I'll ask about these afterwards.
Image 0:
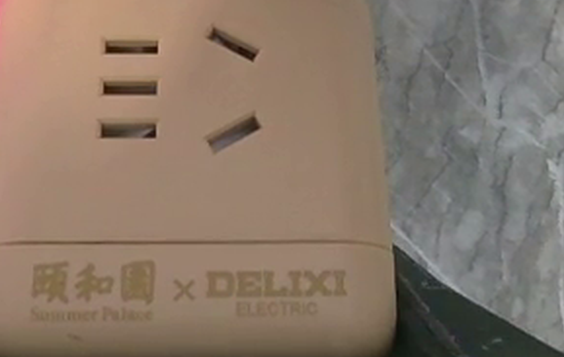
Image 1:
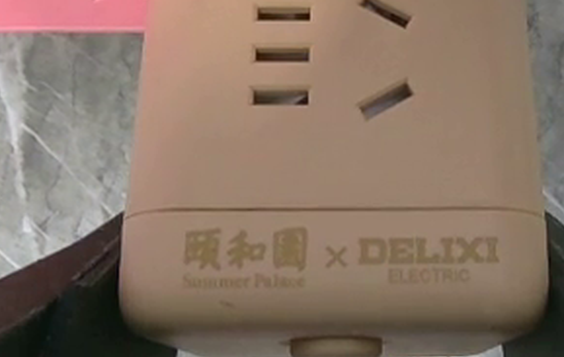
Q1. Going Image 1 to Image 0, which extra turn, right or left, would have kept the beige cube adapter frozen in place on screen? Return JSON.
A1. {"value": "left"}

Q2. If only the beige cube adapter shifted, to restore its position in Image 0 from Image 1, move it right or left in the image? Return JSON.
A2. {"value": "left"}

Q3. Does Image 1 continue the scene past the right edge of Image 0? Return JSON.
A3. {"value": "no"}

